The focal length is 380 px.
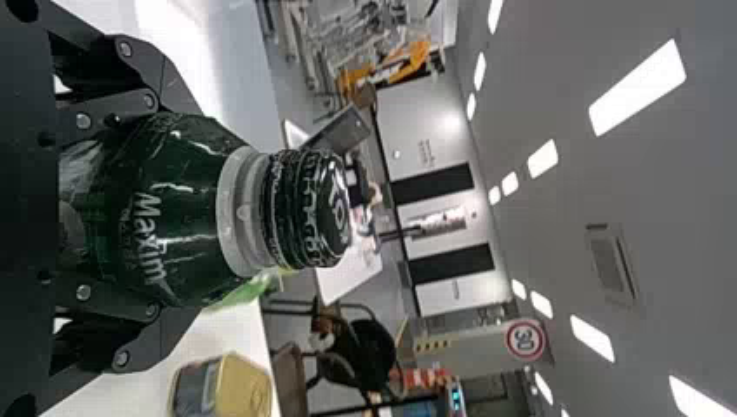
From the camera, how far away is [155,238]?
0.334 ft

